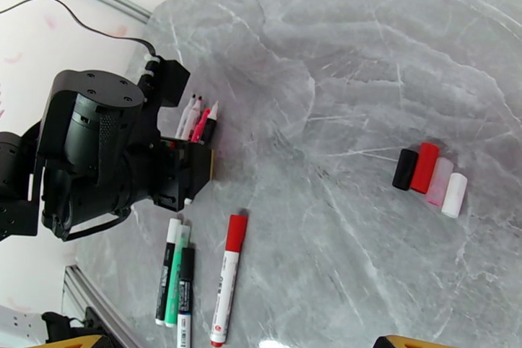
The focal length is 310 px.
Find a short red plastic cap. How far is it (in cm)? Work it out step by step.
Location: (237, 222)
Opposite edges: (233, 251), (239, 215)
Span in pixels = sqrt((239 - 233)^2 + (251 - 215)^2) = 36 px
Real span: about 3.7 cm
Depth = focal length * real span / span in pixels = 310 * 3.7 / 36 = 31.9 cm
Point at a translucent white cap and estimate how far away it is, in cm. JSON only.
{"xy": [458, 181], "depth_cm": 18.0}
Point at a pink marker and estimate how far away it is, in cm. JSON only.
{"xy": [198, 132], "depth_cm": 39.0}
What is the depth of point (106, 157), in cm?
19.3
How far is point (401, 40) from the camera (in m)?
0.233
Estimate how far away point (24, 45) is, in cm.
50.5
